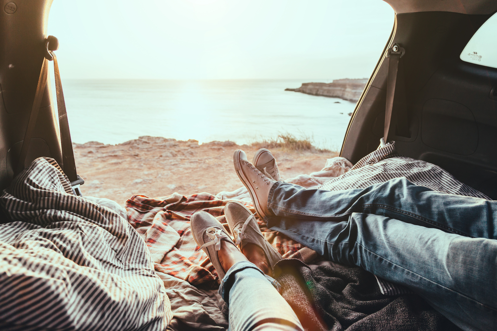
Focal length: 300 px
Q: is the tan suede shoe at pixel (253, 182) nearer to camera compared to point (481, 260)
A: No.
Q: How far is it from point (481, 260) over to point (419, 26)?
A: ~89.5 cm.
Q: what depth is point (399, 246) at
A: ~67.2 cm.
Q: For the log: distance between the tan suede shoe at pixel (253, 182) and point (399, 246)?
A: ~53.0 cm.
